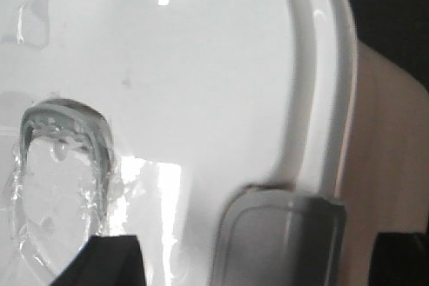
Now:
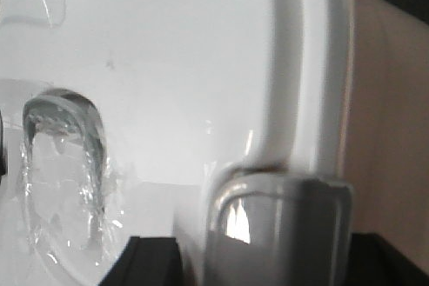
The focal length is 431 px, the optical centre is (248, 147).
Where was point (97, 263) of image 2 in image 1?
hidden
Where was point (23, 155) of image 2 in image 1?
[17, 158]
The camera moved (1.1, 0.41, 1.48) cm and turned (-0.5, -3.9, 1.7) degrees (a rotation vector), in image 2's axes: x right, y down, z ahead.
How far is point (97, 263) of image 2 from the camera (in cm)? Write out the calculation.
Match in image 1: hidden, so can't triangulate
Depth ≈ 15.8 cm
